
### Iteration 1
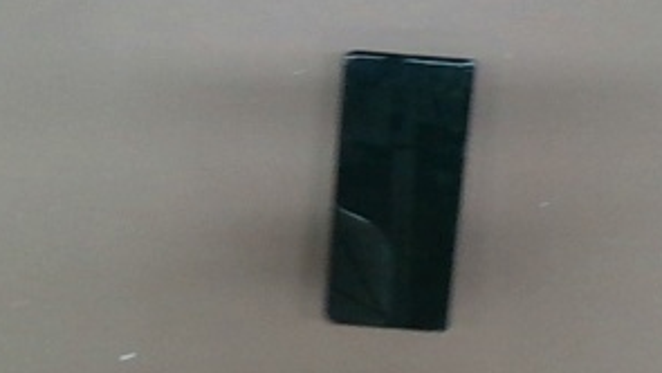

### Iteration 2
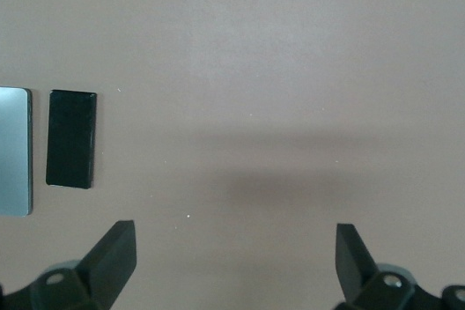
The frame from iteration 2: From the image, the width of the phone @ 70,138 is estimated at 0.076 m.
